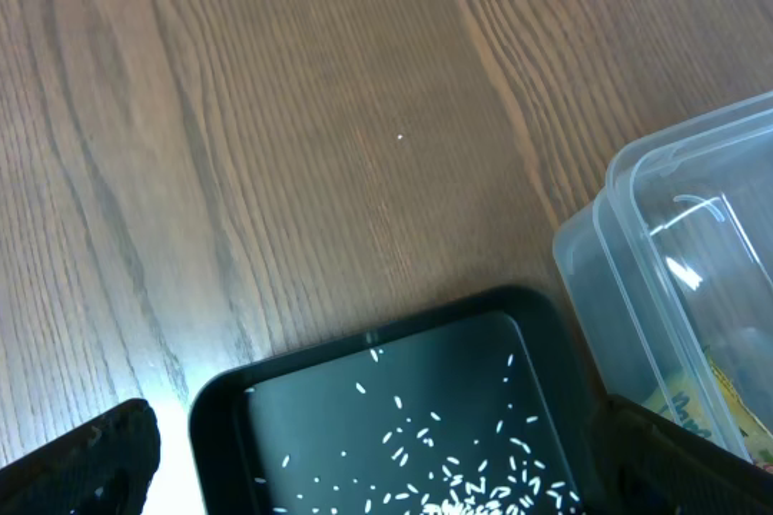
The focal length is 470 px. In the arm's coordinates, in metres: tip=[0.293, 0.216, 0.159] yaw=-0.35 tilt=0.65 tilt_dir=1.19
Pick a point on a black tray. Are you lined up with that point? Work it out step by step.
Black tray: pixel (285, 408)
Spot straight below the gripper: (360, 378)
Gap right in the picture ≈ -0.042 m
Gap up in the picture ≈ -0.016 m
Picture right, in the arm's axes = (cos(yaw), sin(yaw)) = (cos(-0.35), sin(-0.35)) = (0.939, -0.343)
Picture up, in the arm's axes = (-sin(yaw), cos(yaw)) = (0.343, 0.939)
Move = gap right * picture right + gap up * picture up = -0.042 * (0.939, -0.343) + (-0.016) * (0.343, 0.939) = (-0.045, -0.001) m
Goal = tip + move = (0.293, 0.216) + (-0.045, -0.001) = (0.248, 0.215) m
Distance to move = sqrt((-0.045)^2 + (-0.001)^2) = 0.045 m
Lined up (within 0.02 m)? 0.045 >= 0.02, so no
